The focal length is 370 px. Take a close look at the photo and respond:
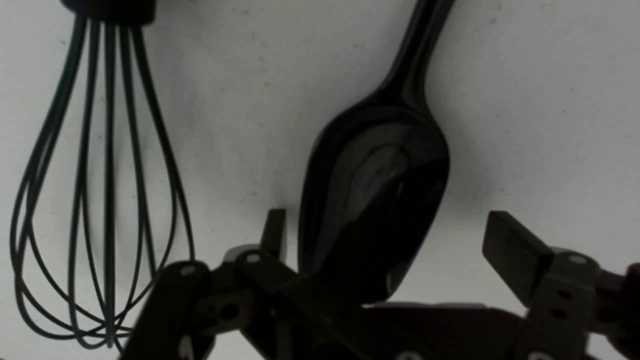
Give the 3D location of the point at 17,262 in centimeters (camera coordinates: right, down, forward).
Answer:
(-13.9, 3.7, 16.9)

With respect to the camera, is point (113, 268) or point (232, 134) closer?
point (232, 134)

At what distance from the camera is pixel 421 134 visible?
12.4 centimetres

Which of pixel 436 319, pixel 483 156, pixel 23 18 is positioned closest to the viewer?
pixel 436 319

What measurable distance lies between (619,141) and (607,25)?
0.051 meters

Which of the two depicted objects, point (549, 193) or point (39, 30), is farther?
point (549, 193)

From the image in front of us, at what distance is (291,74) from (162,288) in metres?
0.078

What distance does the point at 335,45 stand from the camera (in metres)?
0.121

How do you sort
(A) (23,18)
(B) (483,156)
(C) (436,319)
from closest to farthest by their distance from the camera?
(C) (436,319) < (A) (23,18) < (B) (483,156)

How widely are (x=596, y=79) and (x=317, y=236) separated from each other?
4.57 inches

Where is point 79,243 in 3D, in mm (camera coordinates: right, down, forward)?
(-111, 29, 169)

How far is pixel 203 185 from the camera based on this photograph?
151 mm

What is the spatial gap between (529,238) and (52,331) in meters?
0.247

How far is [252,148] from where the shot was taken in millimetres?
142

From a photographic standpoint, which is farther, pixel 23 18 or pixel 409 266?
pixel 409 266

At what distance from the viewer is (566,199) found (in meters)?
0.165

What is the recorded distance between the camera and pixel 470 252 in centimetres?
18.2

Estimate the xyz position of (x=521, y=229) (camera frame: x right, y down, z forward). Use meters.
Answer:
(0.076, 0.018, 0.139)

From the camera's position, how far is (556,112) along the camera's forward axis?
139 mm

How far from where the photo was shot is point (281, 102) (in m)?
0.132

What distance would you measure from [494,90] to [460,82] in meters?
0.014

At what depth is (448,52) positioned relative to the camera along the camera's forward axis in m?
0.124

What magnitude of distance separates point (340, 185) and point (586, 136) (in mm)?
102
